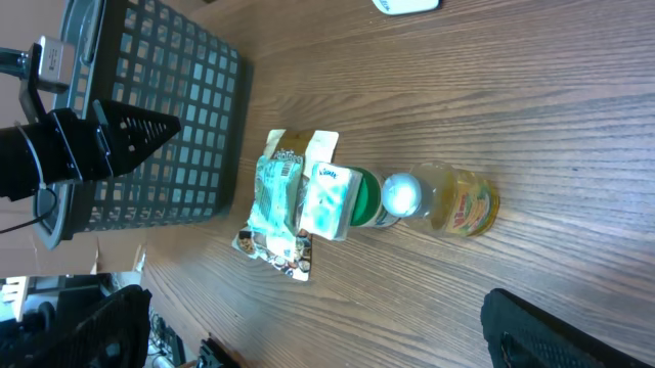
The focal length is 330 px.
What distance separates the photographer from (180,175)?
56.1 cm

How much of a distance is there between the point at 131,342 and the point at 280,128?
520 mm

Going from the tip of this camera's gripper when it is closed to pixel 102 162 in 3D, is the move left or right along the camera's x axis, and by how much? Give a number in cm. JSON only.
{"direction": "left", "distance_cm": 19.8}

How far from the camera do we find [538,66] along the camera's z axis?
32.6 cm

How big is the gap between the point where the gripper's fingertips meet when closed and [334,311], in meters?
0.394

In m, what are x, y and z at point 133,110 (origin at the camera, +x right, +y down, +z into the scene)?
(-0.177, -0.066, 0.305)

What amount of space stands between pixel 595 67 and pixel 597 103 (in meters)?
0.033

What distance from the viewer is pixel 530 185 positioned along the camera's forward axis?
319 mm

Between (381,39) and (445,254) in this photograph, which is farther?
(381,39)

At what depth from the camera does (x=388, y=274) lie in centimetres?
41.2

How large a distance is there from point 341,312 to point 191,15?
881 mm

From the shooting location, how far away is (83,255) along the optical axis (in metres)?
0.837

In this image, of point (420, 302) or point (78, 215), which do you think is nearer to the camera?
point (420, 302)

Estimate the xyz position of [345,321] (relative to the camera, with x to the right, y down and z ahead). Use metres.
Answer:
(0.028, 0.188, 0.447)

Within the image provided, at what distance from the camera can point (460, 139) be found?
370 millimetres

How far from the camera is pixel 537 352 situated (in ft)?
0.237

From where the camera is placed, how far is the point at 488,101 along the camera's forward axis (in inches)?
13.96

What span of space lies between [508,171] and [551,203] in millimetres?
49

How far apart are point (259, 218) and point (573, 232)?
1.210 feet

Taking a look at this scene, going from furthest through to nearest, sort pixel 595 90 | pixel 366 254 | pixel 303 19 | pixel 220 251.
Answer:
1. pixel 220 251
2. pixel 303 19
3. pixel 366 254
4. pixel 595 90

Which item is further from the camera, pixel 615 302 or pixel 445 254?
pixel 445 254

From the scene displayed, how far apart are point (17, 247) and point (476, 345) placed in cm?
94.0

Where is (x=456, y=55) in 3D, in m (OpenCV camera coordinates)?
(0.154, -0.147, 0.384)

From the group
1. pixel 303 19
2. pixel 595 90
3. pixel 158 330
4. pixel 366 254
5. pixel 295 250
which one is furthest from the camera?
pixel 158 330

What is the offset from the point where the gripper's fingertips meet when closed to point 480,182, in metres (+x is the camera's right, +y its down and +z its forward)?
(0.145, -0.035, 0.214)

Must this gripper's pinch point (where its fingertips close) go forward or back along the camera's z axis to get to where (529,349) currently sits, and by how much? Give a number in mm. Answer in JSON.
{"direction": "back", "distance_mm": 20}

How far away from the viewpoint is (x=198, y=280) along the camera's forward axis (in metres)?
0.718
